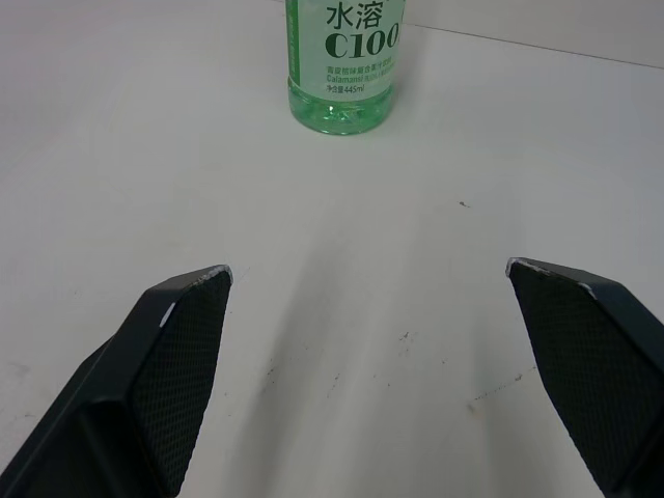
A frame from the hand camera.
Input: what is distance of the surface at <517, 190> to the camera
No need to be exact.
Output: It's roughly 8 in from the lens.
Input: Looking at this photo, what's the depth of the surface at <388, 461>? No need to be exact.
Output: It's about 5 in away.
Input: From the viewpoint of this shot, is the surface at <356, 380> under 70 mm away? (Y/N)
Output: N.
